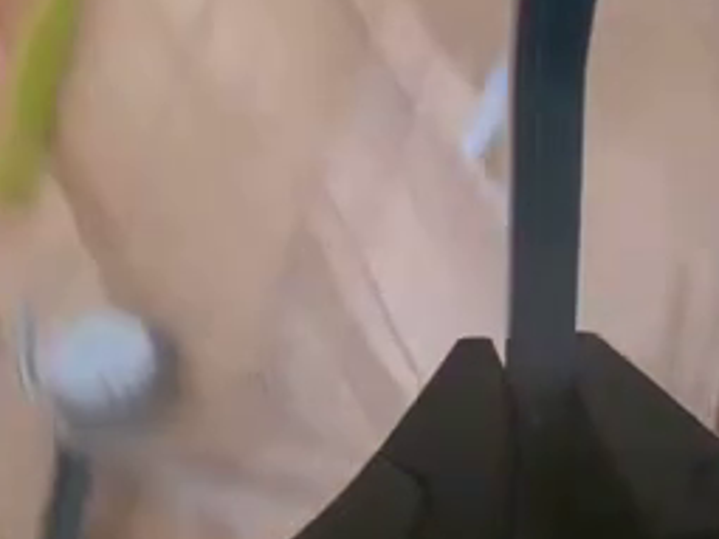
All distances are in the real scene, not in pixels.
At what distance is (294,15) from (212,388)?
0.144 m

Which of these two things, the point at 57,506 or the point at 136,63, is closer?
the point at 57,506

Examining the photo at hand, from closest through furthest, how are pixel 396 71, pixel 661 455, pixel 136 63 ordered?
1. pixel 661 455
2. pixel 396 71
3. pixel 136 63

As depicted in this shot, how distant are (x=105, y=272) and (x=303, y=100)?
0.101 meters

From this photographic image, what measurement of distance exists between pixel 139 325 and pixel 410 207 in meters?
0.102

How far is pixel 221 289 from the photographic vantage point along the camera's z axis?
34.2cm

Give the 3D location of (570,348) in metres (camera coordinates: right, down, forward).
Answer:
(0.023, 0.008, 0.097)

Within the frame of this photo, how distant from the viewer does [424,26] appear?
33.3 centimetres

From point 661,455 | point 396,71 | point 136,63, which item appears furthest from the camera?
point 136,63

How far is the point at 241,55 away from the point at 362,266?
0.102 m

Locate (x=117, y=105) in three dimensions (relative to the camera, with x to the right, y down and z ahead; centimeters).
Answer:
(-9.7, -6.6, 37.5)

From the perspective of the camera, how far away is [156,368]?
328 millimetres

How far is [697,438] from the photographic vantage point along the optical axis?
0.076m

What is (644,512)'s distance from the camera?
0.213ft

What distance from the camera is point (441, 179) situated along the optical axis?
31.9 centimetres

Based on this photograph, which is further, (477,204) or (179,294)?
(179,294)

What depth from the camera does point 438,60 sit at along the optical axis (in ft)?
1.076

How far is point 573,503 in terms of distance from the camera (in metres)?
0.081

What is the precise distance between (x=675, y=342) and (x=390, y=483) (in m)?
0.232

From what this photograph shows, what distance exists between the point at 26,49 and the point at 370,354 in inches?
7.55

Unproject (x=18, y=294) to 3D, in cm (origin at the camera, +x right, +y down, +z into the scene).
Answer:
(-13.4, 1.0, 37.4)

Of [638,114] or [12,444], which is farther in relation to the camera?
[12,444]

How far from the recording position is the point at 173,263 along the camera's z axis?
1.152ft
